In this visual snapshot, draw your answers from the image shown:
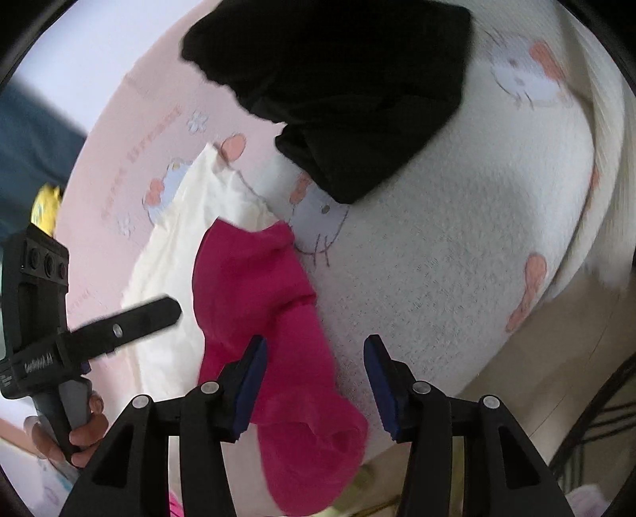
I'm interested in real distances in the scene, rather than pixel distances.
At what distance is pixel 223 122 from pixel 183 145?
107 millimetres

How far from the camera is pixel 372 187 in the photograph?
176 millimetres

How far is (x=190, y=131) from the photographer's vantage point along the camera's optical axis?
0.40 metres

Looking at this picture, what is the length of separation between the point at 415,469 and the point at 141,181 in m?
0.64

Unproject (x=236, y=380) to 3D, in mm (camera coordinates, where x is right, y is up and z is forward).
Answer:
(-28, -37, 76)

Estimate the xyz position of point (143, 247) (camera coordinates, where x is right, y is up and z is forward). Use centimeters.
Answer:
(-41.3, 5.8, 47.0)

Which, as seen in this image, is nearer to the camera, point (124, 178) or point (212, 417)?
point (212, 417)

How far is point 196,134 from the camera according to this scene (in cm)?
40.6

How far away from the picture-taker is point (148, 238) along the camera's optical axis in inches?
18.36

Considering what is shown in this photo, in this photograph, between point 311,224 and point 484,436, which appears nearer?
point 484,436

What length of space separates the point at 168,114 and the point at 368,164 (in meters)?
0.50

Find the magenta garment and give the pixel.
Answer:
(258,302)

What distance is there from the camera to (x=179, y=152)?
42.0 cm

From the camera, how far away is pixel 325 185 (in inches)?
8.00

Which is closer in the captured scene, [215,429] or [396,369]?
[215,429]

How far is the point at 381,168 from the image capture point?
17.3 cm

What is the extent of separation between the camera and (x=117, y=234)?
0.46 metres

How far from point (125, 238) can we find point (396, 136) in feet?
2.02
